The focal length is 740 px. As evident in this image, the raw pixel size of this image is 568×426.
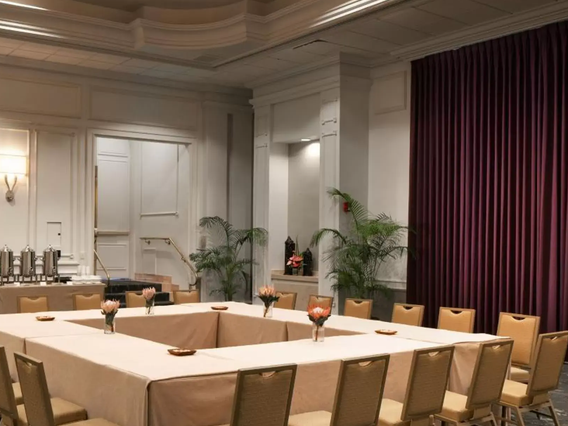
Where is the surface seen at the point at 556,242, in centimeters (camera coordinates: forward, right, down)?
(868, 299, 33)

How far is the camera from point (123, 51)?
10105mm

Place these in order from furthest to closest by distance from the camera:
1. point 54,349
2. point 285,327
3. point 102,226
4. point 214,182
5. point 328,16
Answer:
point 102,226
point 214,182
point 328,16
point 285,327
point 54,349

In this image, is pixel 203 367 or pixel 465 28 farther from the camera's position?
pixel 465 28

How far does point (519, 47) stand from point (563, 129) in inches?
45.8

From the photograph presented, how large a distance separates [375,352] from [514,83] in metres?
5.29

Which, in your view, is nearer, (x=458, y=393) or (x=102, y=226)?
(x=458, y=393)

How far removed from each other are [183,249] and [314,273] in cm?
250

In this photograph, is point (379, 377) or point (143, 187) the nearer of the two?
point (379, 377)

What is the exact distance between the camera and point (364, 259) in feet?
33.7

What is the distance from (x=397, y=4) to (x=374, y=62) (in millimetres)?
2536

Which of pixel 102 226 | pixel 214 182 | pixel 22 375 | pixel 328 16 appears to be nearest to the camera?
pixel 22 375

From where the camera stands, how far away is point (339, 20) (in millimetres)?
8866

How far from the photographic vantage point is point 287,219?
1210cm

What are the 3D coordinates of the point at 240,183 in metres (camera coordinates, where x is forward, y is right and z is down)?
(12.98, -0.77, -0.51)

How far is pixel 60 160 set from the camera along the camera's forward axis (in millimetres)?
10897

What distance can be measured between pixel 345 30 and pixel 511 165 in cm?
256

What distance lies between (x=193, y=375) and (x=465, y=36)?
6.97 meters

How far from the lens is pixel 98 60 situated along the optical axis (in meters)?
10.5

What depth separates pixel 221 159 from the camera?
41.5 feet

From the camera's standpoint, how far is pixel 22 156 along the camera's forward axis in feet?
34.5

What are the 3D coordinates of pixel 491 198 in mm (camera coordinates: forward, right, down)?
(9466, 2508, -172)

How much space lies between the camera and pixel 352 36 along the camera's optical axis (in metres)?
9.53
